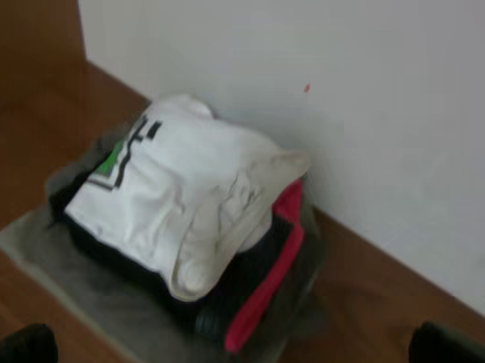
Relative to the gripper, the white garment at (175, 201) is on the left.
The camera depth at the white garment at (175, 201) is 381 mm.
